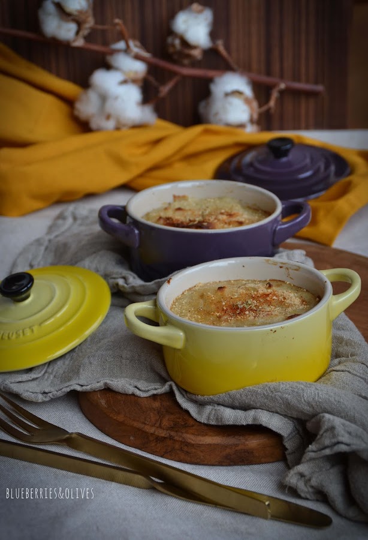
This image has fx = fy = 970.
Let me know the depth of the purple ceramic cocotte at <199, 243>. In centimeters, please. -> 63 cm
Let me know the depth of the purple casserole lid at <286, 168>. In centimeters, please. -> 82 cm
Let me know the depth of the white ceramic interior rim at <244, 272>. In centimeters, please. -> 59 cm
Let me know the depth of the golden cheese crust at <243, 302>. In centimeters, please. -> 56 cm
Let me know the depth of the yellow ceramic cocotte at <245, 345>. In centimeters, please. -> 52 cm
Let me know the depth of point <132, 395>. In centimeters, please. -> 56 cm
